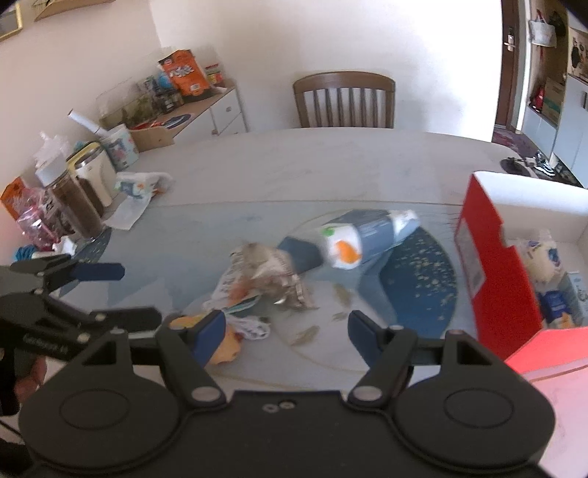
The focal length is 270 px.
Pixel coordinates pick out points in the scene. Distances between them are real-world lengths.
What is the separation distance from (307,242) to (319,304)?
10.3cm

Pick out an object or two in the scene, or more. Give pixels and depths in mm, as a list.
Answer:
- pack (363,239): 282 mm

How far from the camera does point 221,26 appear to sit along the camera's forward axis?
2.999 feet

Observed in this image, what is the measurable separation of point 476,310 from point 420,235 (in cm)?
13.8

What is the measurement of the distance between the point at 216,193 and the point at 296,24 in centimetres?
96.6

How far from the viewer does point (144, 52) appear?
90.0cm

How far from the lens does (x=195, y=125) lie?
34.45 inches

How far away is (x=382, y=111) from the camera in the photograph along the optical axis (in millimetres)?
1085

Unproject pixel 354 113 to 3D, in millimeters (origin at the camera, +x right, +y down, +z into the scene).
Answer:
(309, -652, 1146)

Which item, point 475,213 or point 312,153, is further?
point 312,153

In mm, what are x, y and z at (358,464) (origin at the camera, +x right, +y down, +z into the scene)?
(13, 38, 37)

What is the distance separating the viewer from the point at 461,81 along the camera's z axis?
891 mm

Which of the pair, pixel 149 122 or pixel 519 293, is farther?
pixel 149 122

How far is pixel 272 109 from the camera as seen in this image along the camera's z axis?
1238mm

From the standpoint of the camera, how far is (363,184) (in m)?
0.453

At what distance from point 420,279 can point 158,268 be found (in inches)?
14.85

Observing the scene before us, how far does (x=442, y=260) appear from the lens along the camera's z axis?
1.051ft

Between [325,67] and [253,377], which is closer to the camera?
[253,377]
